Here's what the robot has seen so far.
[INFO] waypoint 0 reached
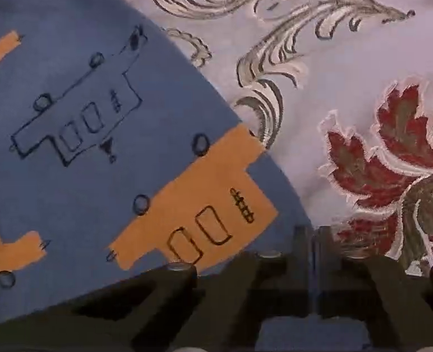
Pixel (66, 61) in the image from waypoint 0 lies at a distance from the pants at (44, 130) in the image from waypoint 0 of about 40 mm.
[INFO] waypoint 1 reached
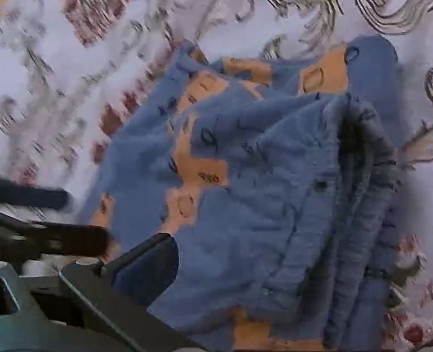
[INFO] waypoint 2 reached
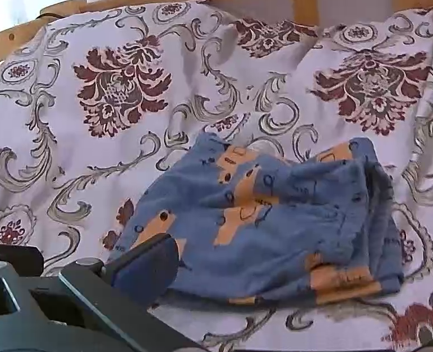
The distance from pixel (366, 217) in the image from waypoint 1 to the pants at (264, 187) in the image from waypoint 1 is 52 mm.
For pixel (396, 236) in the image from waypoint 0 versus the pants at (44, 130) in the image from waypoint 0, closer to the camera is pixel (396, 236) in the image from waypoint 0.
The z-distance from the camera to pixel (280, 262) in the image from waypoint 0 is 102 mm.
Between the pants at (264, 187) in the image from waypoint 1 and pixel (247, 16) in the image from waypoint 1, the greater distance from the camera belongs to pixel (247, 16) in the image from waypoint 1.
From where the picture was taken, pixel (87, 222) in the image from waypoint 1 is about 273 mm away.
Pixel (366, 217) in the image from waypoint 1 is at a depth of 149 mm.
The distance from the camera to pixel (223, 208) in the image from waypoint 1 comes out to 196 mm.
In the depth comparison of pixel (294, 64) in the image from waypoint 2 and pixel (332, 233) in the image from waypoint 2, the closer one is pixel (332, 233) in the image from waypoint 2.
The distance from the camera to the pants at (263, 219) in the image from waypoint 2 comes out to 317 mm.
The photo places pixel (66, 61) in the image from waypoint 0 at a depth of 216 mm.
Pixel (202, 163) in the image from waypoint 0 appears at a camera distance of 182 mm.
